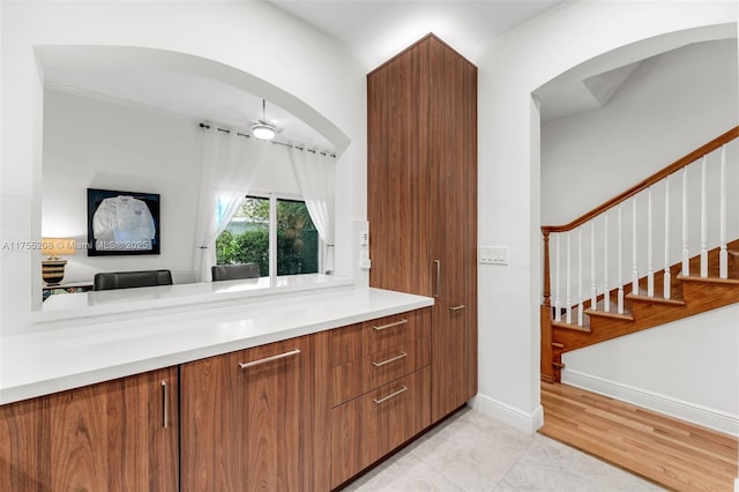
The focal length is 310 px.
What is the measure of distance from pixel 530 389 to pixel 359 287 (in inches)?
50.9

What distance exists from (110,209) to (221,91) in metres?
1.81

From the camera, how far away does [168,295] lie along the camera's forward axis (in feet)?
5.00

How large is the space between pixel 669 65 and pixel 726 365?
2.63m

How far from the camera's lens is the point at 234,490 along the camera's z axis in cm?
109

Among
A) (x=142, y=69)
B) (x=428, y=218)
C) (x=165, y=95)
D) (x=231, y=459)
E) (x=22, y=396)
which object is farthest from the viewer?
(x=165, y=95)

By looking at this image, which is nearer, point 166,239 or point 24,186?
point 24,186

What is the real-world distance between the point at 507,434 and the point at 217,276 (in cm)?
290

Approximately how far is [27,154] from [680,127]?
4.49 m

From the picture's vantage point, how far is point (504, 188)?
209 centimetres

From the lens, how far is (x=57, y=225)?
10.3 ft

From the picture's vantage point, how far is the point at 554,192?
3.62 metres

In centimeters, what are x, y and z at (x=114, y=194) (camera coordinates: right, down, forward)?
(-283, -57, 342)

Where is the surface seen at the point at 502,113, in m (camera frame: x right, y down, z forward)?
(0.92, -0.91, 2.11)

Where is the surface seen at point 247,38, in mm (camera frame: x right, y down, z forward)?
(-680, -1157, 1719)

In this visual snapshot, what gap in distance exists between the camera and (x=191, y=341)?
3.50 feet

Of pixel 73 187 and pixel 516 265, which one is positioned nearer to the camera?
pixel 516 265

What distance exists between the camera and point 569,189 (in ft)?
11.5

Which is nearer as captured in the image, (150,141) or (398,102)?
(398,102)

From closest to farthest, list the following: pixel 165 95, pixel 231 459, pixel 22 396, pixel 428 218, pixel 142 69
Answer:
1. pixel 22 396
2. pixel 231 459
3. pixel 428 218
4. pixel 142 69
5. pixel 165 95

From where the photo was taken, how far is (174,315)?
1432 mm

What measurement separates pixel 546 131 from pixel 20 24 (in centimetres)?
430

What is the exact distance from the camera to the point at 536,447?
1.82 meters
